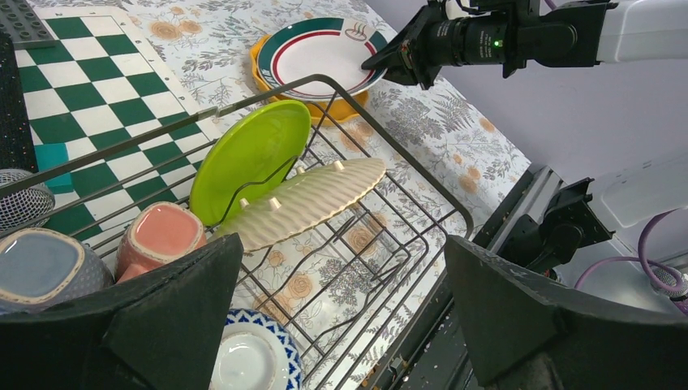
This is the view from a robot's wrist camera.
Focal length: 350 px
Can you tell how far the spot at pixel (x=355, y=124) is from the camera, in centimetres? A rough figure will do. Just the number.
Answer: 57
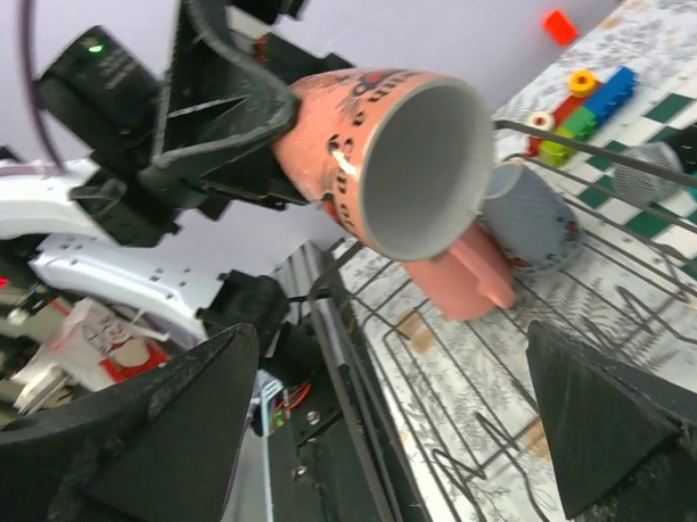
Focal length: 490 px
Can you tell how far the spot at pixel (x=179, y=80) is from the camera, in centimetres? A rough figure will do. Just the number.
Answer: 25
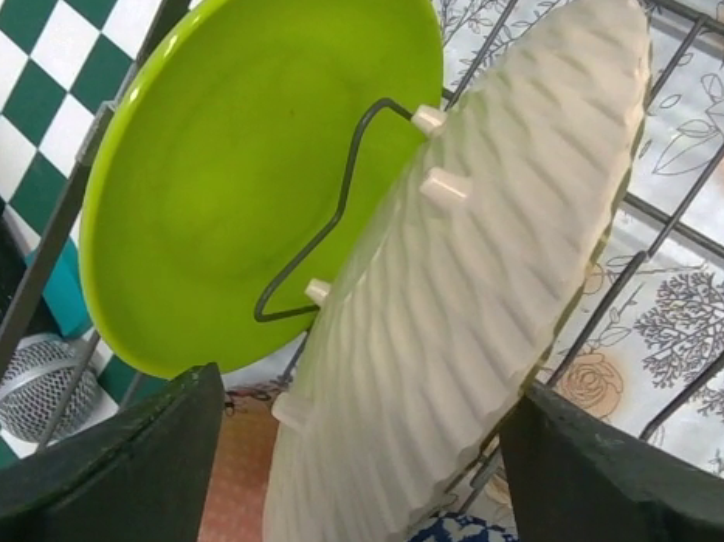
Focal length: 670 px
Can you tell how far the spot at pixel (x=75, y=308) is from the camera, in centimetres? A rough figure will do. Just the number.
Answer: 34
